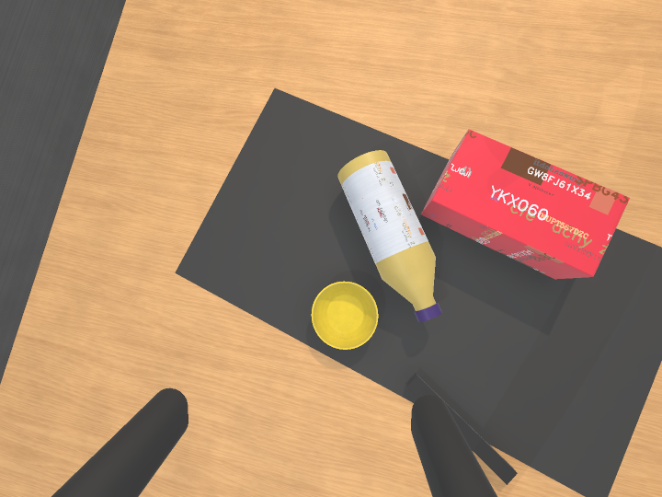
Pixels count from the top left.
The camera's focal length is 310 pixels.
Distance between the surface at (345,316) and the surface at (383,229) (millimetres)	130
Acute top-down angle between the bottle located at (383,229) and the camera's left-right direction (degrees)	68
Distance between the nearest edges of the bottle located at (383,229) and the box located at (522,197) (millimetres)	16
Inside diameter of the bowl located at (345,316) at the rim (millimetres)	80
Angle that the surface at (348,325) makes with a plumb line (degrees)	90
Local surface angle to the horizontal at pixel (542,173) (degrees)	0
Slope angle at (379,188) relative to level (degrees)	3
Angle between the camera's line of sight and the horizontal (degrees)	80
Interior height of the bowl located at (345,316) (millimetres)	23
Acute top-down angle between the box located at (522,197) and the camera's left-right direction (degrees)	28
